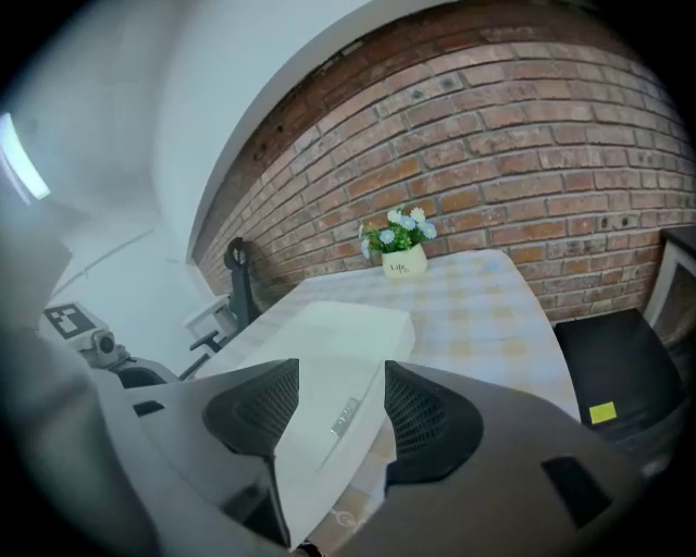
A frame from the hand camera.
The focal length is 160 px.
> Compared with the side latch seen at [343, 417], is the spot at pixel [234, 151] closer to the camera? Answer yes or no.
No.
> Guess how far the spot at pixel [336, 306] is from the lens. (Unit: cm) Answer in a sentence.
That's 29.9 centimetres.
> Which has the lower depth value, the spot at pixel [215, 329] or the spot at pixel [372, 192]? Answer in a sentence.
It's the spot at pixel [372, 192].
